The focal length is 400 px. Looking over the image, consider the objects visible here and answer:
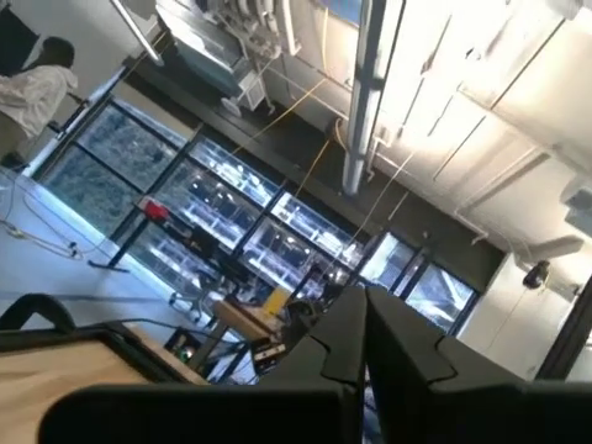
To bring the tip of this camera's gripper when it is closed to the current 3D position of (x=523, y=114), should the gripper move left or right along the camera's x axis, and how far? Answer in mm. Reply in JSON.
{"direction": "right", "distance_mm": 1681}

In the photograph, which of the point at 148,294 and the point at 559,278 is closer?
the point at 559,278

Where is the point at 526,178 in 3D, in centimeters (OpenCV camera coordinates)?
(204.5, -39.1, 337.8)

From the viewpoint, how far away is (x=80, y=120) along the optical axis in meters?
5.042

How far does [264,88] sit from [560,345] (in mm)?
4828

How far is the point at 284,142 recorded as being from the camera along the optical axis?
5.027 meters

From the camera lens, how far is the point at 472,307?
4.456 metres

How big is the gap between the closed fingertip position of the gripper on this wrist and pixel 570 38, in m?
2.794

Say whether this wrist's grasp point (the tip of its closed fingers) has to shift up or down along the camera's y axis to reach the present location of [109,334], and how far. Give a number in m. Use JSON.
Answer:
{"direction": "down", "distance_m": 0.192}

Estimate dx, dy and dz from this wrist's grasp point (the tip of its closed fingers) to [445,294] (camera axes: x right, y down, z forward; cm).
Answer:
(173.3, 82.2, 441.2)

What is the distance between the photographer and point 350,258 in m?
4.684

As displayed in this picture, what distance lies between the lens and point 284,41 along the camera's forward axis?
379.8 cm

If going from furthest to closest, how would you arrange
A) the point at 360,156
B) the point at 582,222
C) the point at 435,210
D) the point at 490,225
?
1. the point at 435,210
2. the point at 490,225
3. the point at 360,156
4. the point at 582,222

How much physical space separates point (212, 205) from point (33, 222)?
1774 mm

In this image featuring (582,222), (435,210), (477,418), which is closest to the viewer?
(477,418)

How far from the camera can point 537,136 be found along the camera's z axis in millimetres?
2926

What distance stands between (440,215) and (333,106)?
182.7 cm

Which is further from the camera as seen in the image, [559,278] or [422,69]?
[559,278]

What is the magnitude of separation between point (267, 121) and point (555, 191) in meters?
3.330

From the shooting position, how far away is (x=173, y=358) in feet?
2.976

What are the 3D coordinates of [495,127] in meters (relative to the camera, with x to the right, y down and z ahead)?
(1.613, -0.765, 3.102)

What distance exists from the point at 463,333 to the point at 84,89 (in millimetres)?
5117

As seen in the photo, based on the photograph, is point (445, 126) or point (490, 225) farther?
point (490, 225)

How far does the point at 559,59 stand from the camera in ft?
7.555

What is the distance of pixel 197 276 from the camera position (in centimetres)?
465.1

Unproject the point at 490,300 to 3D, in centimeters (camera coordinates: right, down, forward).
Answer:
(218.3, 88.0, 429.6)

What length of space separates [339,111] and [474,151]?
161.1 cm
